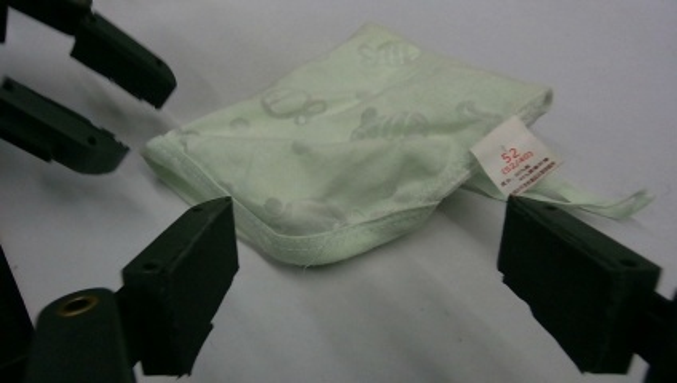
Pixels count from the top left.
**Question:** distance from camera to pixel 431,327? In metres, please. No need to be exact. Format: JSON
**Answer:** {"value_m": 0.12}

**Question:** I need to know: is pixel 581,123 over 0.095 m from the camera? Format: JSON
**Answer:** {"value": true}

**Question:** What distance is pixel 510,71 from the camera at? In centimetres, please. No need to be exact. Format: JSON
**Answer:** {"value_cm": 20}

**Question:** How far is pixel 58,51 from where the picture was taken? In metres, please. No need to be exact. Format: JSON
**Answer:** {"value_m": 0.21}

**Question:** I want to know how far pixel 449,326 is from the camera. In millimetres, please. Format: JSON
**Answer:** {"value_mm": 122}

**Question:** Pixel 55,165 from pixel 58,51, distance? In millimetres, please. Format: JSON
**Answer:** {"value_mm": 93}

